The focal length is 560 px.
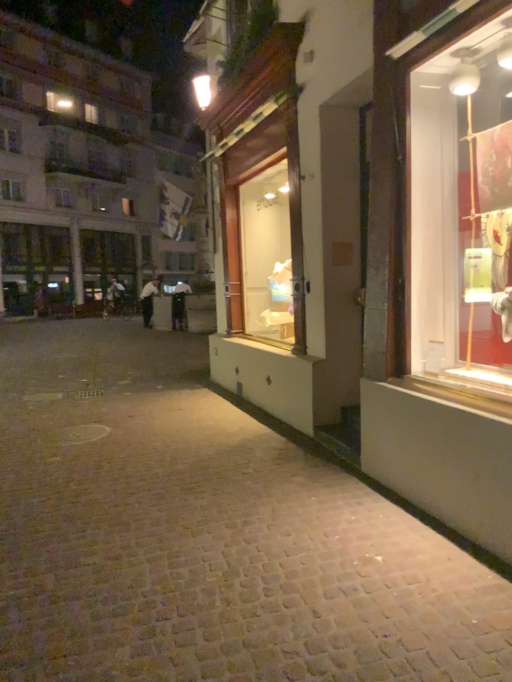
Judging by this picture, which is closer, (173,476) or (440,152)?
(440,152)

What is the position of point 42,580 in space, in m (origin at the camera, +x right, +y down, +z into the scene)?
(-1.09, 1.28, 2.90)

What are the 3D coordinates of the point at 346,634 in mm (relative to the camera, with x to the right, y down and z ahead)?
(377, 1234, 2311)

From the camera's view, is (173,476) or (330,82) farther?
(330,82)

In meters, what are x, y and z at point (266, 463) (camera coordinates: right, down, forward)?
(0.09, 1.03, 4.45)

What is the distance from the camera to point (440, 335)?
376 centimetres

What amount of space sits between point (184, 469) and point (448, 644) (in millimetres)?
2593

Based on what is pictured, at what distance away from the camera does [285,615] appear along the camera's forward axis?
2463 mm

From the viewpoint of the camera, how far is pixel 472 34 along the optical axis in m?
2.99

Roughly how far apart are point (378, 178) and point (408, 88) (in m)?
0.59

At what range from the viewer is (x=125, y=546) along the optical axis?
320 cm

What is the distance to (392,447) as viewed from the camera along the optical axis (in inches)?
149

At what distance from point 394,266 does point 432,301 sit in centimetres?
34

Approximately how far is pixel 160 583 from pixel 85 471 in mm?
1907

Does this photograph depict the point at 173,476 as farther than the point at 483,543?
Yes

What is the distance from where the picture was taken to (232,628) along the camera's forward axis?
240 centimetres

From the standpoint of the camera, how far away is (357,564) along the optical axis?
2824 mm

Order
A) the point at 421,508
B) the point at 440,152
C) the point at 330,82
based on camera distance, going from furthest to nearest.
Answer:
1. the point at 330,82
2. the point at 440,152
3. the point at 421,508

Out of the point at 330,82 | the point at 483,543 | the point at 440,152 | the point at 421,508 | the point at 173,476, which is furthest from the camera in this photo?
the point at 330,82

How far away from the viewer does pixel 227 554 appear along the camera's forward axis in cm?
303

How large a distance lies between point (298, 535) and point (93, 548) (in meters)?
1.17

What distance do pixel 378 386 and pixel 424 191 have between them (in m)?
1.34

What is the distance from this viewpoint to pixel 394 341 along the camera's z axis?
154 inches
